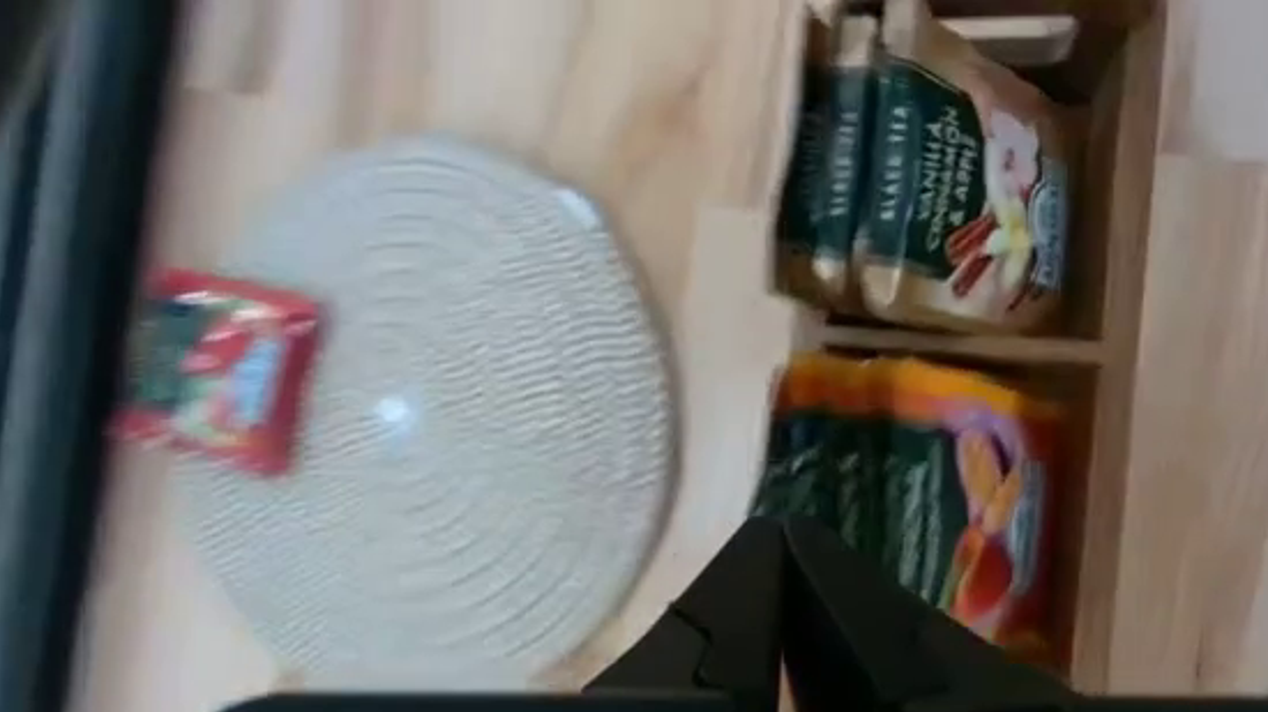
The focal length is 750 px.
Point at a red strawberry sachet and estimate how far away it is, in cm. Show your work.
Pixel: (227, 337)
Opposite edges: (199, 453), (238, 282)
Span in pixels = √((238 - 199)² + (453 - 282)²) = 175 px
Actual span ≈ 6.5 cm
Depth = focal length · actual span / span in pixels = 750 · 6.5 / 175 = 27.9 cm
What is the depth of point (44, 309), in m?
0.285
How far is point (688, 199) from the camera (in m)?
0.242
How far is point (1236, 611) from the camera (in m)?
0.201
